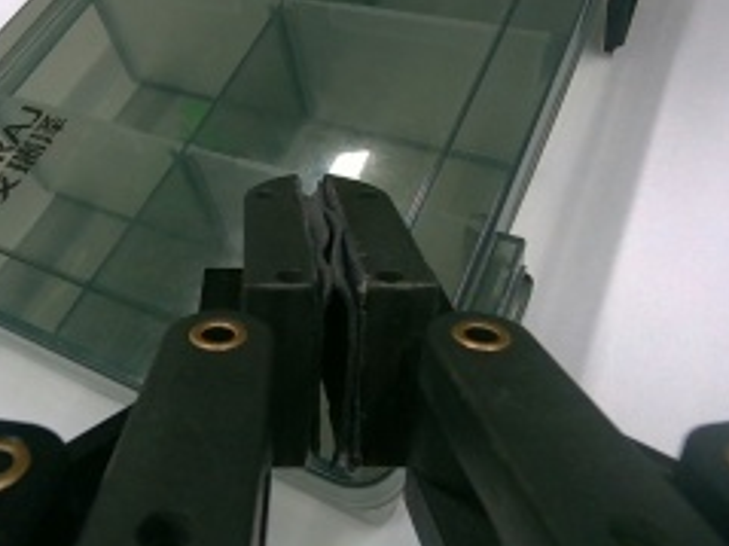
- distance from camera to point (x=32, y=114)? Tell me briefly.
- The z-distance from the camera to point (x=32, y=114) is 142 mm.
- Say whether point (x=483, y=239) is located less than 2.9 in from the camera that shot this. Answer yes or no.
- No.
